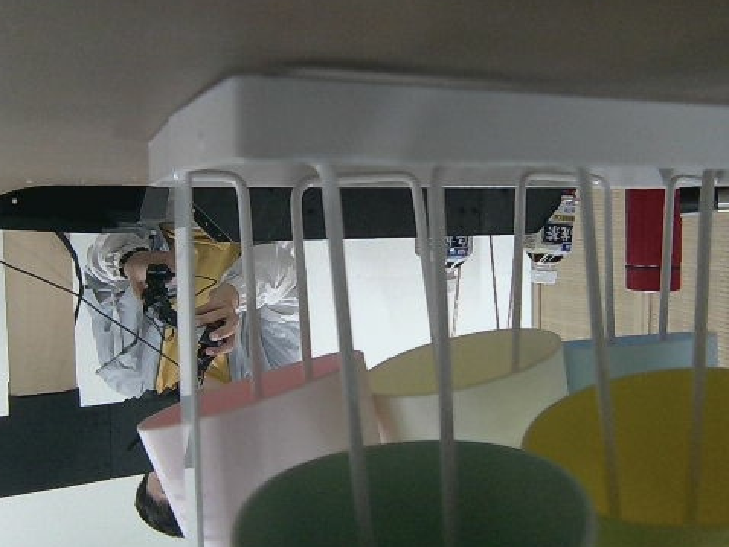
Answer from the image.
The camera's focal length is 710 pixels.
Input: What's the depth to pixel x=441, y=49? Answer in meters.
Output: 0.100
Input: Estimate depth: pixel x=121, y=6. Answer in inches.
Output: 3.1
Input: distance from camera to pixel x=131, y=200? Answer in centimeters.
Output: 57.9
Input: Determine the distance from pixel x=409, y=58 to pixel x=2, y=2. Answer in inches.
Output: 2.2
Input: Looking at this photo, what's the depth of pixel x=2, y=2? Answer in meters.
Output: 0.075
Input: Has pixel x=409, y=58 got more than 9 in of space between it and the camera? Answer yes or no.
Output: no
